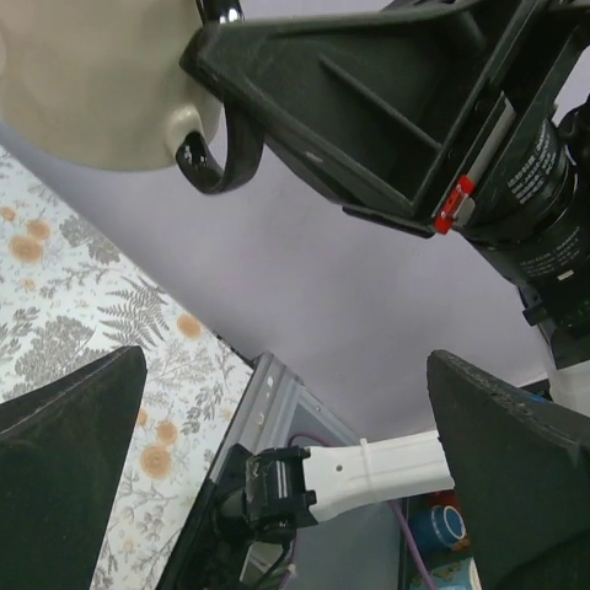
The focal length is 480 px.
Relative to the jaws, the side-to-side position of the mug located at column 84, row 76 is 57 mm left.
